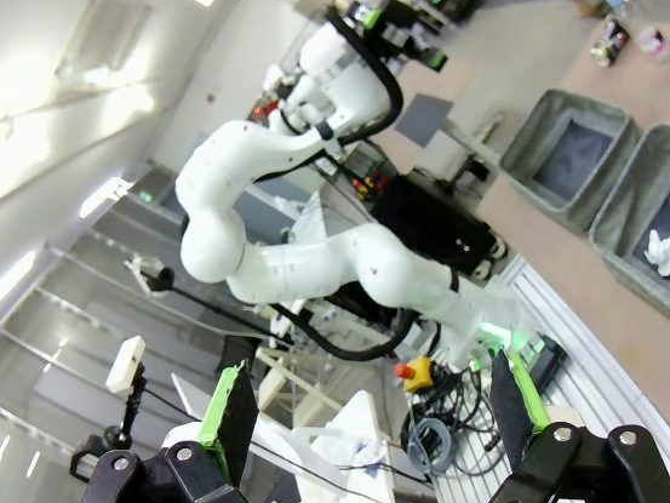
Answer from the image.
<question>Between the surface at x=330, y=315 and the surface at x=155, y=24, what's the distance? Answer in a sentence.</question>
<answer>The direct distance between the surface at x=330, y=315 and the surface at x=155, y=24 works out to 2.86m.</answer>
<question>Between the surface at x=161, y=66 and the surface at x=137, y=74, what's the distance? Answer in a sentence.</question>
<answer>The direct distance between the surface at x=161, y=66 and the surface at x=137, y=74 works out to 0.69m.</answer>
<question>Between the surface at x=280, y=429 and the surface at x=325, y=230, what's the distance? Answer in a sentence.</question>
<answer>The direct distance between the surface at x=280, y=429 and the surface at x=325, y=230 works out to 1.43m.</answer>
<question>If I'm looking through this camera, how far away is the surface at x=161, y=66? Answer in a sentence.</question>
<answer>From the viewpoint of this photo, the surface at x=161, y=66 is 4.16m away.</answer>
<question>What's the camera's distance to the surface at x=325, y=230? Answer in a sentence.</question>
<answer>The surface at x=325, y=230 lies at roughly 2.38m from the camera.</answer>
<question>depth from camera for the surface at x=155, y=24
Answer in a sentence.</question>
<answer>As far as I can tell, the surface at x=155, y=24 is 3.31m from the camera.</answer>
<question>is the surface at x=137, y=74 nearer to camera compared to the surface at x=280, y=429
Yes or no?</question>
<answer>No</answer>
